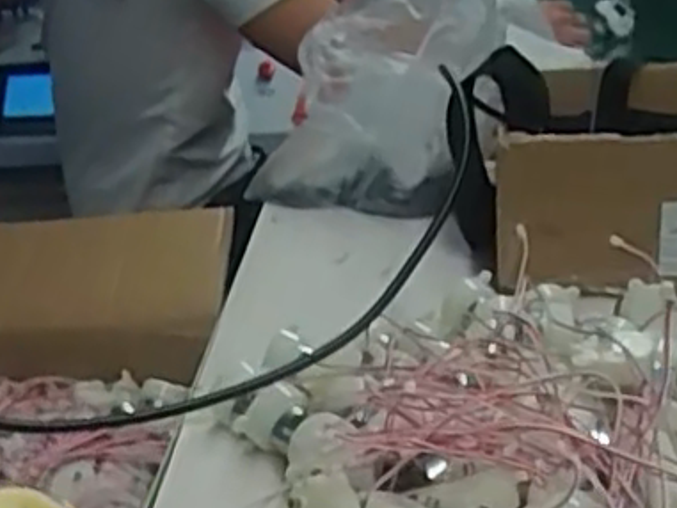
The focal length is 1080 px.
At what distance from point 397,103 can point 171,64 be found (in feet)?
1.34

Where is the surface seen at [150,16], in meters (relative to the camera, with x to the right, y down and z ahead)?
(-0.200, -0.252, 1.150)

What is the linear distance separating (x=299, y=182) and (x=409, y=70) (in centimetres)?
12.8

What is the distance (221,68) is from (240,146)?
0.16m

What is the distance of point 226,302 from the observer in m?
0.80

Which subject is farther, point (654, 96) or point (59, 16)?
point (59, 16)

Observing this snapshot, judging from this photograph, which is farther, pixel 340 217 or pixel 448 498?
pixel 340 217

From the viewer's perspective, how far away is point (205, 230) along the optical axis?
84.9 centimetres

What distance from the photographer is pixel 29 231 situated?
88.0 cm

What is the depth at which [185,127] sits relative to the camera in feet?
4.03

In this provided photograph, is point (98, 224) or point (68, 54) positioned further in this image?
point (68, 54)

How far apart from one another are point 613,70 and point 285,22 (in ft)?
1.39

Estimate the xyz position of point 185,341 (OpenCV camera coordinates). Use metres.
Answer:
(-0.112, 0.065, 0.790)

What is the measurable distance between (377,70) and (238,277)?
202 millimetres

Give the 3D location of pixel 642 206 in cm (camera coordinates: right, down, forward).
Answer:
(18.1, -2.8, 64.6)

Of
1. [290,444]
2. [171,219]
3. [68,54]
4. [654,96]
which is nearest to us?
[290,444]

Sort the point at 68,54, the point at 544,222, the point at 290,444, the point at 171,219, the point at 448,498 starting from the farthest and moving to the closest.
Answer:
1. the point at 68,54
2. the point at 171,219
3. the point at 544,222
4. the point at 290,444
5. the point at 448,498

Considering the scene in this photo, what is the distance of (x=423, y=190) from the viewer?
0.84 m

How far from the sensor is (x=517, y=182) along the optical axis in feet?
2.17

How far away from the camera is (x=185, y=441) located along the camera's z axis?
0.53 meters

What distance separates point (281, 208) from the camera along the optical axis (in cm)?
86.5

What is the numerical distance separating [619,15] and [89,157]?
2.720 feet

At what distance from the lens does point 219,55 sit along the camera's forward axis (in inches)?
47.21
